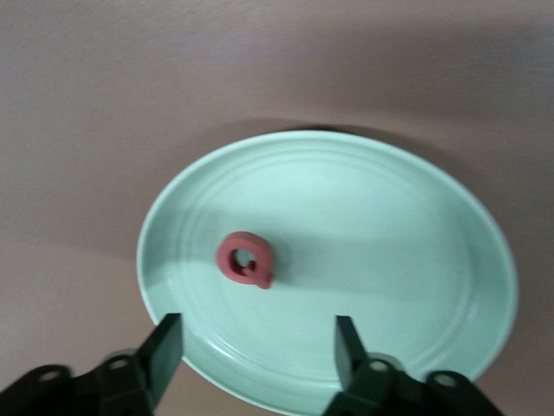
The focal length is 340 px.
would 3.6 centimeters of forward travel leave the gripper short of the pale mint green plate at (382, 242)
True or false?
False.
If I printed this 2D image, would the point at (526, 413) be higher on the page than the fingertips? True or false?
False.
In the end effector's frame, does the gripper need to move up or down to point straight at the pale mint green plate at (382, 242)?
Up.
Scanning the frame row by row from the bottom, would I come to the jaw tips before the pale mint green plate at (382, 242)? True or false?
True.
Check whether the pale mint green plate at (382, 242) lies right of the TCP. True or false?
True.
